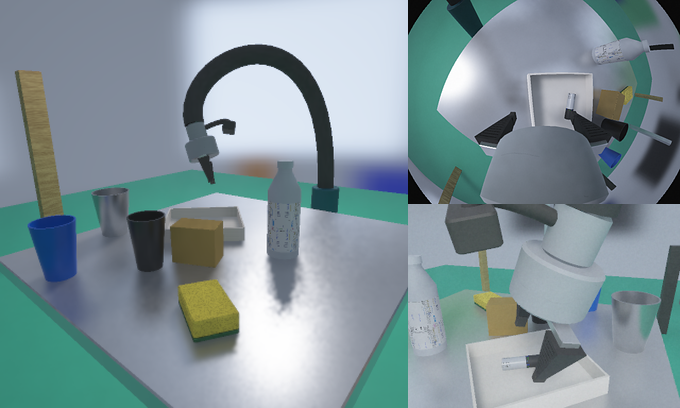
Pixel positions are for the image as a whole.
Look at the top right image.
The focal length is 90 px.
(1) To get the cup at 615,128 straight ahead of the gripper, up or down in its camera view?
Solution: Down
(2) Determine the lateral and vertical displacement of the end effector required to align it with the bottle in the end effector's frame. Measure in centimeters.
Solution: 19.3 centimeters right, 12.3 centimeters up
(3) By how much should the gripper move forward to bring its tips level with the sponge at 627,93 (centimeters)?
Solution: 17.6 centimeters
(4) Does aligning the hand with the cup at 615,128 involve moving right? (Y/N)
Solution: Y
